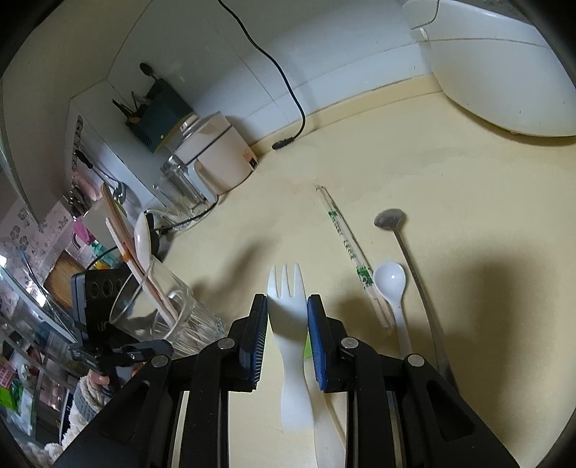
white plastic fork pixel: [288, 317]
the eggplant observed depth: not in view
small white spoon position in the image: [390, 284]
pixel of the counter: [449, 187]
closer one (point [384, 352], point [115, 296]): point [384, 352]
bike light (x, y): no bike light in this image
